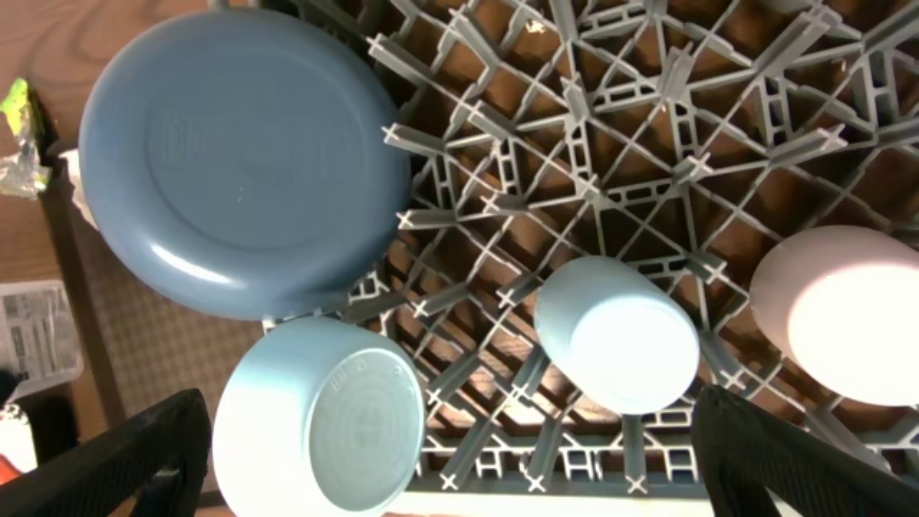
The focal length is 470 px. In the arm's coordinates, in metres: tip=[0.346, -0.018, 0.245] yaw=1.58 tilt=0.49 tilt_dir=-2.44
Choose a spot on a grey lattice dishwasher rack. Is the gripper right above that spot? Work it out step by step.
Grey lattice dishwasher rack: pixel (856, 127)
Going straight down, the gripper lands at: (554, 308)
Gap right in the picture: about 0.157 m
Gap up in the picture: about 0.099 m
Picture right, in the arm's axes = (cos(yaw), sin(yaw)) = (cos(1.58), sin(1.58)) = (-0.009, 1.000)
Picture up, in the arm's axes = (-sin(yaw), cos(yaw)) = (-1.000, -0.009)
Move = gap right * picture right + gap up * picture up = 0.157 * (-0.009, 1.000) + 0.099 * (-1.000, -0.009) = (-0.100, 0.156) m
Goal = tip + move = (0.346, -0.018) + (-0.100, 0.156) = (0.246, 0.138) m
Distance to move = sqrt((-0.100)^2 + 0.156^2) = 0.185 m
Lined up (within 0.02 m)? 0.185 >= 0.02, so no
